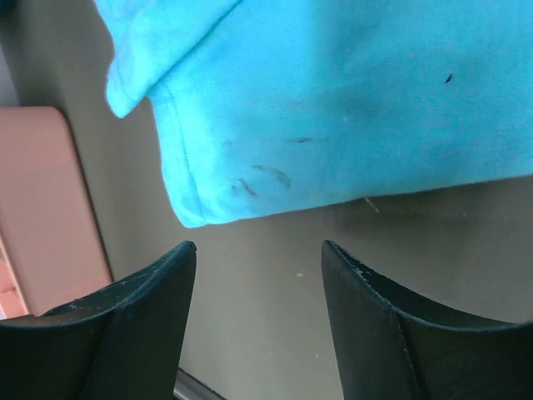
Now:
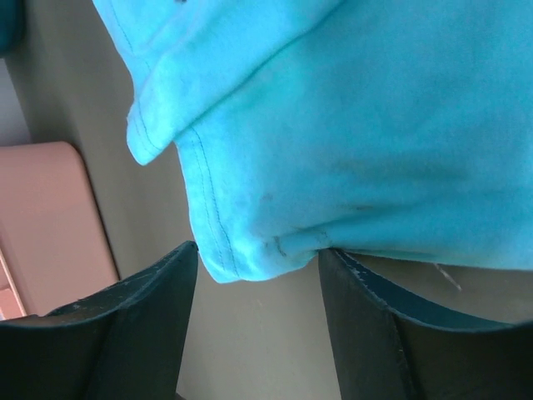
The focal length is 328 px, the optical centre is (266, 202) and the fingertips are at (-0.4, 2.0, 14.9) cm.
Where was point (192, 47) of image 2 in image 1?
[163, 6]
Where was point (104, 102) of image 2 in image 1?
[88, 65]
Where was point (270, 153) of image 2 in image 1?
[229, 103]
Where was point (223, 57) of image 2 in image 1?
[188, 14]
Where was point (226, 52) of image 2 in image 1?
[190, 8]
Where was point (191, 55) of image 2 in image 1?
[161, 12]
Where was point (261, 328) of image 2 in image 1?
[226, 269]
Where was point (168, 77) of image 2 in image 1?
[142, 33]
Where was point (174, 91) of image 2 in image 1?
[147, 45]
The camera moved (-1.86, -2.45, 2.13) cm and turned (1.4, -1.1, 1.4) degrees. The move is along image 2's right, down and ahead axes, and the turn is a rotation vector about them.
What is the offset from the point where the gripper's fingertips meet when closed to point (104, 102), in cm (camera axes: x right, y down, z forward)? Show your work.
Same point in image 1: (88, 65)
Lens distortion: small
Corrected for the turn = (88, 65) rotated by (-1.4, 1.1, -1.4) degrees = (95, 80)
Parallax in y = 80 - 102 = -22 px
Pixels from centre = 80 - 202 = -122 px
Depth = (focal length * move down - pixels from centre * move ahead) / parallax = (328 * (-2.45) - (-122) * 2.13) / (-22) = (-803.6 - (-259.86)) / (-22) = -543.74 / (-22) = 24.7 cm
Right of the camera: about -12.4 cm
Down from the camera: about -7.7 cm
From the fingertips = (right, down, depth) - fingertips = (-12.4, -7.7, 24.7) - (-0.4, 2.0, 14.9) = (-12.0, -9.7, 9.8) cm
Is that point where the fingertips would close? no
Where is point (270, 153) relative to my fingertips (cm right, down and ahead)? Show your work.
Same point in image 1: (229, 103)
Lens distortion: small
Corrected for the turn = (229, 103) rotated by (-1.4, 1.1, -1.4) degrees = (233, 113)
Parallax in y = 113 - 153 = -40 px
Pixels from centre = 113 - 202 = -89 px
Depth = (focal length * move down - pixels from centre * move ahead) / parallax = (328 * (-2.45) - (-89) * 2.13) / (-40) = (-803.6 - (-189.57)) / (-40) = -614.03 / (-40) = 15.4 cm
Right of the camera = (x - centre x) * depth / focal length = (270 - 266) * 15.4 / 328 = 0.2 cm
Down from the camera = (y - centre y) * depth / focal length = (153 - 202) * 15.4 / 328 = -2.3 cm
From the fingertips = (right, down, depth) - fingertips = (0.2, -2.3, 15.4) - (-0.4, 2.0, 14.9) = (0.6, -4.3, 0.5) cm
Is that point where the fingertips would close? no
